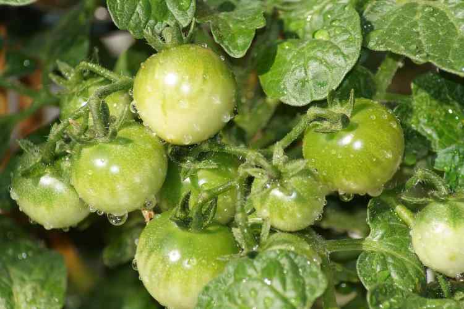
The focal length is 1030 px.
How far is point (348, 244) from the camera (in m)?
0.300
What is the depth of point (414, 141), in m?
0.330
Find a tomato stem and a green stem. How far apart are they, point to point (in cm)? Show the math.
Tomato stem: pixel (98, 103), depth ≈ 27.3 cm
Green stem: pixel (242, 153), depth ≈ 28.0 cm
Offset across the image ≈ 4.1 cm
Depth offset = 28.0 − 27.3 = 0.7 cm
Total distance = √(offset across the image² + depth offset²) = √(4.1² + 0.7²) = 4.2 cm
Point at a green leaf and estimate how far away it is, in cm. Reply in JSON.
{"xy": [389, 251], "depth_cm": 29.9}
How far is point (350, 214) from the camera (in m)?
0.364
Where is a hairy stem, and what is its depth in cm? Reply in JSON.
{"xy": [386, 73], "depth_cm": 33.4}
